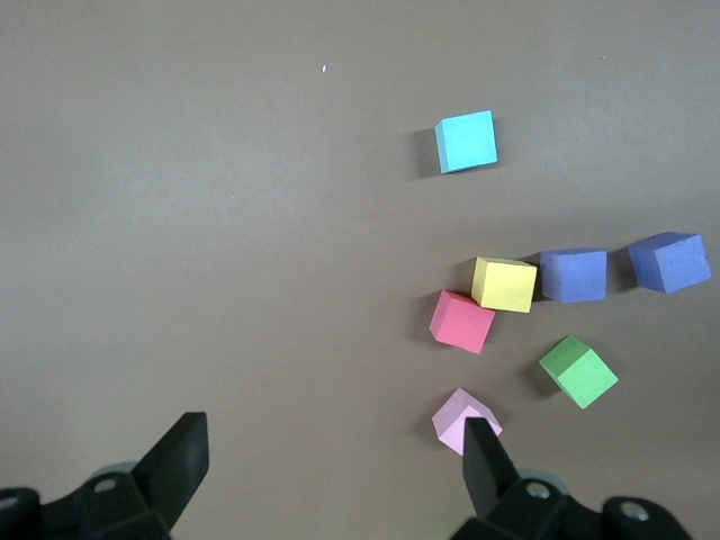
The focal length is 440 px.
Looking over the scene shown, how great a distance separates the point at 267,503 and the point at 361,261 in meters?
0.404

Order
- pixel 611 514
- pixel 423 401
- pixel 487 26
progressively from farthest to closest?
pixel 423 401, pixel 487 26, pixel 611 514

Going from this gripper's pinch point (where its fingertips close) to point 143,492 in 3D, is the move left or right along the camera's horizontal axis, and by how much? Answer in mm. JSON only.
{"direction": "left", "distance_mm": 47}

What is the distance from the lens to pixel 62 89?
0.573 metres

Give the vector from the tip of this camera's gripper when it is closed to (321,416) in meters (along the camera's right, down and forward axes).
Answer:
(-0.052, 0.148, 0.479)

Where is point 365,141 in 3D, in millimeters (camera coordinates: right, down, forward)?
(2, -178, 580)

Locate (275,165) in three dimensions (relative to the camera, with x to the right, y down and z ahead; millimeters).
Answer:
(-119, -146, 586)

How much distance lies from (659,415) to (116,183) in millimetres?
846

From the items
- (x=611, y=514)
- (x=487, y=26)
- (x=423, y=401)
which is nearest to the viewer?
(x=611, y=514)

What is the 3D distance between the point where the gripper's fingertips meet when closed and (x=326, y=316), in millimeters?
456

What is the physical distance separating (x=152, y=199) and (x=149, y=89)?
0.144 meters

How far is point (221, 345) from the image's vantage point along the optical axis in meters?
0.627

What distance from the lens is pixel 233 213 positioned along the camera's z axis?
59.6 centimetres

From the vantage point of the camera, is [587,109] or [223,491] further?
[223,491]

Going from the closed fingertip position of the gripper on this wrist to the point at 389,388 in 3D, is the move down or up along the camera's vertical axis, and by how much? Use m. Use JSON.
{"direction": "down", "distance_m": 0.104}

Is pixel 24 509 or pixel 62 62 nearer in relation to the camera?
pixel 24 509

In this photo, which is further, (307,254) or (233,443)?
(233,443)

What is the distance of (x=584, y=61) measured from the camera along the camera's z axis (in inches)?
22.12

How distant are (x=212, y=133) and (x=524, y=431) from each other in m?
0.615

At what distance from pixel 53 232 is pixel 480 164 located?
585 millimetres

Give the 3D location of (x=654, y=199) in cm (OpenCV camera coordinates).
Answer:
(39.7, -10.3, 59.0)

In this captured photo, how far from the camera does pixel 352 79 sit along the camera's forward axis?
0.568 m

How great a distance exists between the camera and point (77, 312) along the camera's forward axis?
621 mm

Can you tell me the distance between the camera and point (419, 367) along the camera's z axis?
2.067ft

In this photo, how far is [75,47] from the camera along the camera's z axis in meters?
0.564

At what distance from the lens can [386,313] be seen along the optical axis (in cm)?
61.8

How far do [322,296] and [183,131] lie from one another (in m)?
0.290
